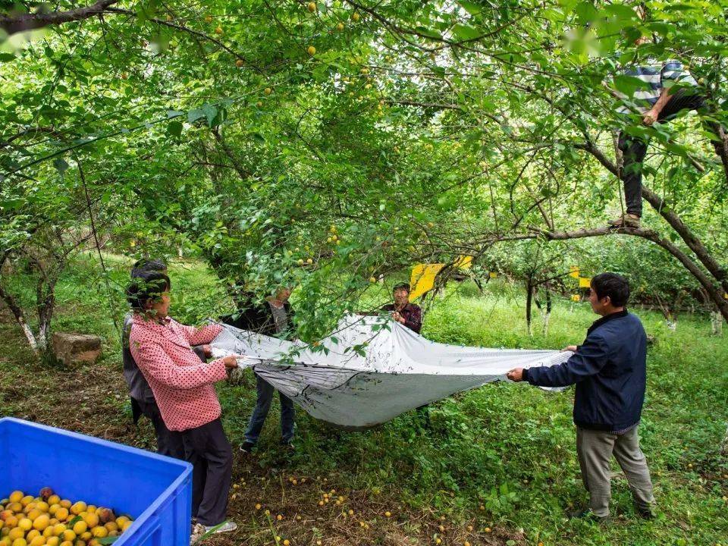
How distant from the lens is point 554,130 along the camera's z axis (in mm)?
2258

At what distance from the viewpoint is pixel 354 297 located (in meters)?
2.26

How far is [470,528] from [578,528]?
64cm

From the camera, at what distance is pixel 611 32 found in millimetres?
1195

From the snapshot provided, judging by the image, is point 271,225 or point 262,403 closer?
point 271,225

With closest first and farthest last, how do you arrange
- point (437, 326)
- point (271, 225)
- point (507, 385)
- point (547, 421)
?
1. point (271, 225)
2. point (547, 421)
3. point (507, 385)
4. point (437, 326)

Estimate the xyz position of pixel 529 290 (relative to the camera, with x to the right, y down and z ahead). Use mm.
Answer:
(2358, 243, 6731)

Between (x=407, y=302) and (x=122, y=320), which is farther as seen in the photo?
(x=407, y=302)

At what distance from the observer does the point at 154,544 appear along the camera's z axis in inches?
48.2

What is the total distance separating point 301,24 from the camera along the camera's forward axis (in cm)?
264

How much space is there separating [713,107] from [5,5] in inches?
118

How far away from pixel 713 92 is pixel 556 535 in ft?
8.15

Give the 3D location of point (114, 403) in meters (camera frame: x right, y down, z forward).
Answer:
(-2.30, 1.20, 4.22)

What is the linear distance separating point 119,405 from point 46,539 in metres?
3.11

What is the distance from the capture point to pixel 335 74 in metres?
3.45

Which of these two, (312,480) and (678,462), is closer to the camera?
(312,480)

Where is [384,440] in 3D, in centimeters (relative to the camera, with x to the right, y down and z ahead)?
(16, 130, 363)

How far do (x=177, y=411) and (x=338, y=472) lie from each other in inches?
54.2

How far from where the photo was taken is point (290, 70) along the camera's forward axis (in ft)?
8.39

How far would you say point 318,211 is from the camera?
279cm

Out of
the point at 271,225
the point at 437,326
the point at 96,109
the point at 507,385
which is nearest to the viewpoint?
the point at 96,109

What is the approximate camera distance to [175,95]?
2.98 m

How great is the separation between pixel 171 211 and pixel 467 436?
284 centimetres
